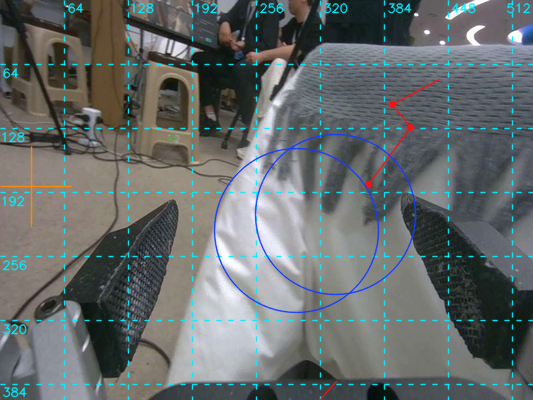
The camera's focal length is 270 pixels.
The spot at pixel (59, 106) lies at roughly 72.2 inches from the camera.
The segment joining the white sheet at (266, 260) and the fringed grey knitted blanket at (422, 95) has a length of 9.2 inches.
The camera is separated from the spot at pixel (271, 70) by 83.1 inches.
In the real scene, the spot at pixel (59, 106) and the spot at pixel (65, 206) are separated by 47.5 inches, point to point.
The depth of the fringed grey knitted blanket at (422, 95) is 11.4 inches.
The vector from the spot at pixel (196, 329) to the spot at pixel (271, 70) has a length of 78.0 inches.
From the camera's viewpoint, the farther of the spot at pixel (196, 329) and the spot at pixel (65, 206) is the spot at pixel (65, 206).
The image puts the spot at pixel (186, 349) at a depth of 13.4 inches.
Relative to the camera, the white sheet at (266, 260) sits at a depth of 14.1 inches.
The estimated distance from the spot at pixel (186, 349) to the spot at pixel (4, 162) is 51.9 inches.
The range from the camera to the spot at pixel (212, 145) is 89.2 inches.
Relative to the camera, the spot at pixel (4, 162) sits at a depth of 44.6 inches.
